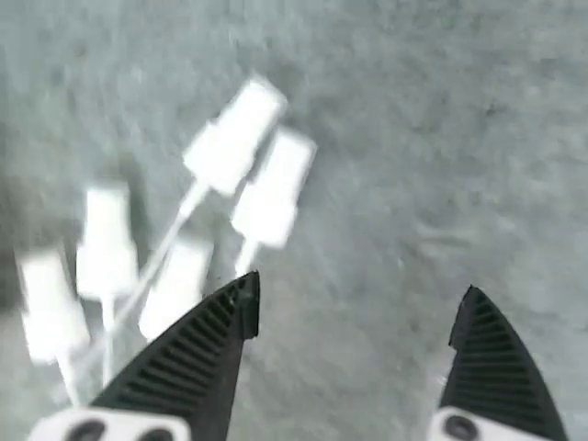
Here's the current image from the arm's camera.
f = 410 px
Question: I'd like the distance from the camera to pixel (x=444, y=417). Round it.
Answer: 7 centimeters.

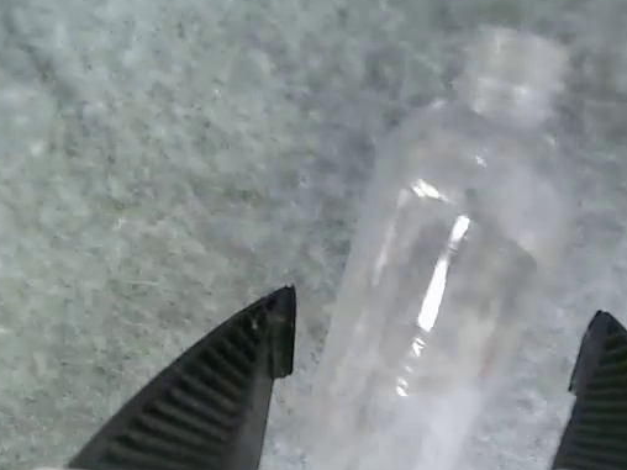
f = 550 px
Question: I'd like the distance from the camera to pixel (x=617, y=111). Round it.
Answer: 13 centimeters.

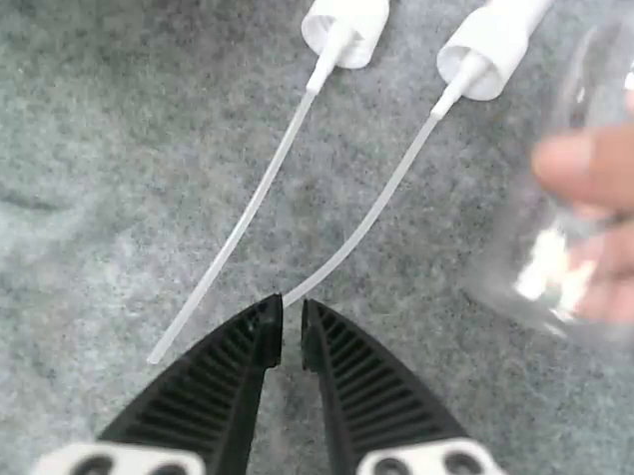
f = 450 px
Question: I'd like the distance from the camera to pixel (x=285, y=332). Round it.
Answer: 14 centimeters.

